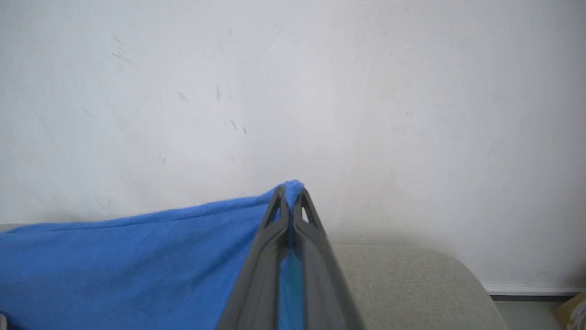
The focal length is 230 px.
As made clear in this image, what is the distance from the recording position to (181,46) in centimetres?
32.4

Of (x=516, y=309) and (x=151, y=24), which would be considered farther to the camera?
(x=516, y=309)

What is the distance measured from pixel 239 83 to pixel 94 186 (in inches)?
18.89

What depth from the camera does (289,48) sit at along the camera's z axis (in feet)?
1.021

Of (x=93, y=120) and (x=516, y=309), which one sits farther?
(x=516, y=309)

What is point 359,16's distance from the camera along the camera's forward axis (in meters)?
0.279

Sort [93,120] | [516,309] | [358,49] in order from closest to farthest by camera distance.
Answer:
[358,49] → [93,120] → [516,309]

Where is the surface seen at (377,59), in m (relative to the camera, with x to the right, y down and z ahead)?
(0.117, -0.143, 0.305)

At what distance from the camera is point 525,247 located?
1.622ft

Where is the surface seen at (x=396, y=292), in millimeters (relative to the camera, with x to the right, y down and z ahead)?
(160, 196, 339)

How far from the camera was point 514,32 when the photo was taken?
26.3 centimetres

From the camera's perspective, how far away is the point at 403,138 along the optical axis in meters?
0.376

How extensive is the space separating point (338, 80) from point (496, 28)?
200mm

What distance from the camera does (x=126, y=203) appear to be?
0.562m

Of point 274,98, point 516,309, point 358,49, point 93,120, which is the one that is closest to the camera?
point 358,49

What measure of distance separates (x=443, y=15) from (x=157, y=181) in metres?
0.583

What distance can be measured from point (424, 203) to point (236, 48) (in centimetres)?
45.1

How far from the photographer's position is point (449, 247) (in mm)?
523

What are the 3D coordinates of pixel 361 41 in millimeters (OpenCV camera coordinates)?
(92, -162, 295)

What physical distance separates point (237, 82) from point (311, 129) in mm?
139

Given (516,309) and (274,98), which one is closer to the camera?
(274,98)

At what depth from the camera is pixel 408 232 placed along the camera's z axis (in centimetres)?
51.3

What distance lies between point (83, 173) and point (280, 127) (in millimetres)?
490
